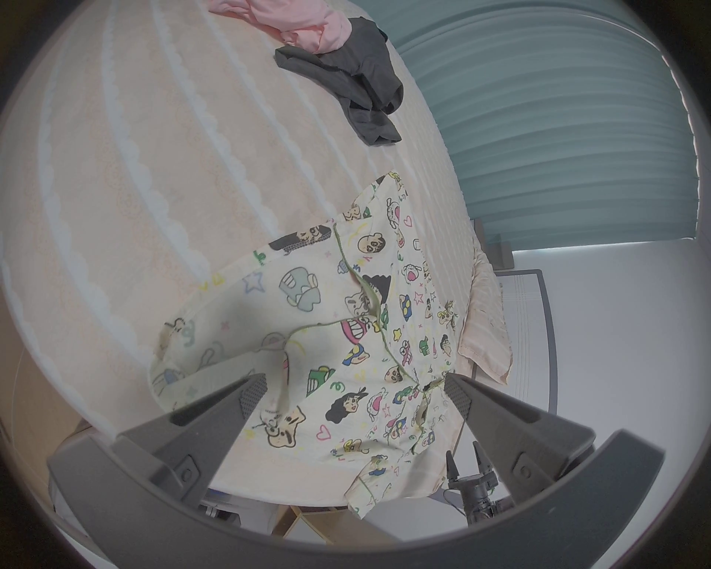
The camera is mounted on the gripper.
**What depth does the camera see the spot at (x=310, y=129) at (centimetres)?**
It's about 20.5 centimetres away.

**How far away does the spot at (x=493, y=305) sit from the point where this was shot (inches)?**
Roughly 34.1 inches from the viewpoint.

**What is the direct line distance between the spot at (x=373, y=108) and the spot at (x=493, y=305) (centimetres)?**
I'd say 100.3 centimetres.

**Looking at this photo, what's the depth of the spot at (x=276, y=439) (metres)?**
Roughly 0.148 metres.

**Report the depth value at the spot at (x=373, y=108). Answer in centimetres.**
Approximately 30.1 centimetres.

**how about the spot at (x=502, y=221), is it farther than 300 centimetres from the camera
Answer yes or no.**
no

